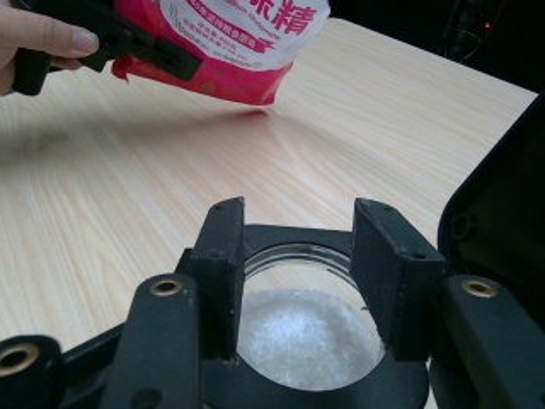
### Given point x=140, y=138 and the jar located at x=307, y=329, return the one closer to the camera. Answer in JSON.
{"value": "jar located at x=307, y=329"}

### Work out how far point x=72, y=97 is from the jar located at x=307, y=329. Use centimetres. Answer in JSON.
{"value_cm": 37.3}

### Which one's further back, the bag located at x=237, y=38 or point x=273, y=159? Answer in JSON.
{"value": "point x=273, y=159"}

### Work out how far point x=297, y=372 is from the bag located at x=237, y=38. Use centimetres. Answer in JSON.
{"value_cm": 23.5}

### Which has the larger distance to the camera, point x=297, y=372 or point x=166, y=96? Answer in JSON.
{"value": "point x=166, y=96"}

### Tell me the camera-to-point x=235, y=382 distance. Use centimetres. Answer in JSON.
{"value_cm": 10.5}

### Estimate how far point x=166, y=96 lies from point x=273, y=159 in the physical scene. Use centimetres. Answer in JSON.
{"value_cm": 16.1}

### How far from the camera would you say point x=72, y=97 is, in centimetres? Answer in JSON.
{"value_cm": 39.2}

